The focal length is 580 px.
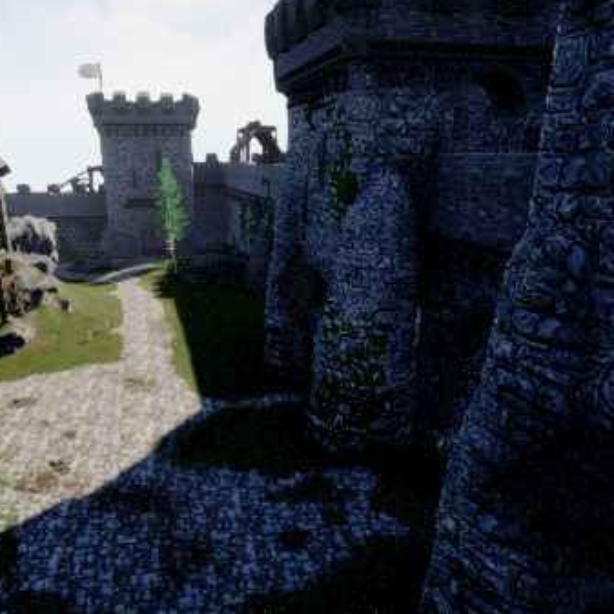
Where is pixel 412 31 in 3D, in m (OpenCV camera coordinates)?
(3.28, -8.62, 20.37)

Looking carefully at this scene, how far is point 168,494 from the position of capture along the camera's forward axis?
61.9 ft

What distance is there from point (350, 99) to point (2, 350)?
73.3ft

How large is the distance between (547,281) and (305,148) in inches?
703

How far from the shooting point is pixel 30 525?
53.9ft

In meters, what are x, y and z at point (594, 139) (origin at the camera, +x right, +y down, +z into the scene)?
(4.64, -2.64, 10.35)

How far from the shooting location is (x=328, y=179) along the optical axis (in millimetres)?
23873

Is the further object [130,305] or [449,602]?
[130,305]

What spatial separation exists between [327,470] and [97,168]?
58.7 metres

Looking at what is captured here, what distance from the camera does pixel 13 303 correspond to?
34.0 m

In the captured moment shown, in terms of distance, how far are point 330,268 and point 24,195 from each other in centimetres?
5592

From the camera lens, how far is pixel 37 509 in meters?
17.3

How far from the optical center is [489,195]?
60.0ft

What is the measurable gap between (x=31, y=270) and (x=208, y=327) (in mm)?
11741

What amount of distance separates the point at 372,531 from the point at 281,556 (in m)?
3.16

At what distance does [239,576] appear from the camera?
50.1 ft

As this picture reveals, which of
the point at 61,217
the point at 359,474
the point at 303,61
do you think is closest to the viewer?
the point at 359,474

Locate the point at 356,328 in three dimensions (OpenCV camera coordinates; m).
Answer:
(1.74, 0.90, 21.64)

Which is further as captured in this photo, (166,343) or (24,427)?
(166,343)

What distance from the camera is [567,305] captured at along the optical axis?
1062cm

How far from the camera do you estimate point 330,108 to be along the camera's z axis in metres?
23.4

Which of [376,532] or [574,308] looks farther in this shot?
[376,532]

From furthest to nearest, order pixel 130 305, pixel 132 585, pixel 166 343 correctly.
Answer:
pixel 130 305 → pixel 166 343 → pixel 132 585
